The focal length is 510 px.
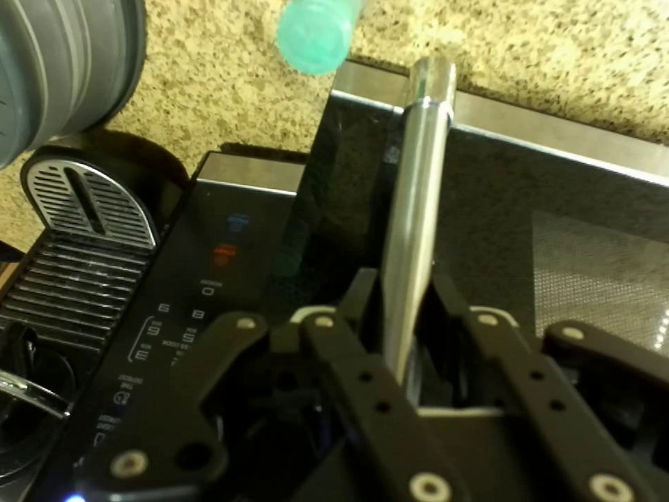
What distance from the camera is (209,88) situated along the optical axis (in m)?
0.32

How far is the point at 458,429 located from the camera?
94 millimetres

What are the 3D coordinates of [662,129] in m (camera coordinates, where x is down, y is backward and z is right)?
(-0.065, -0.284, 0.175)

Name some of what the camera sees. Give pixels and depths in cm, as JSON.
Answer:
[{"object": "green cap", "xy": [313, 38], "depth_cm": 15.6}]

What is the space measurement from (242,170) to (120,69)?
3.65 inches

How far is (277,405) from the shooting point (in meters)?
0.12

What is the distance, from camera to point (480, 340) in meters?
0.12

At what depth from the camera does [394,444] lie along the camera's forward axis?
78mm

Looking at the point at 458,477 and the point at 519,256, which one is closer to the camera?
the point at 458,477

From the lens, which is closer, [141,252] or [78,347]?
[78,347]

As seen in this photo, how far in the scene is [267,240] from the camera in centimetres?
28.4

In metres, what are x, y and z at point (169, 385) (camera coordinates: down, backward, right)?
(0.027, -0.100, -0.033)

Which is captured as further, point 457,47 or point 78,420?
point 457,47

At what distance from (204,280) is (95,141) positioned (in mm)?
181

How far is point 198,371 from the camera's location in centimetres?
10.5

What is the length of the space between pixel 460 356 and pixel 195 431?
0.241ft

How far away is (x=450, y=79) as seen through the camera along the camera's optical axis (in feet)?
0.63

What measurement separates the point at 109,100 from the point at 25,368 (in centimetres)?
17.1
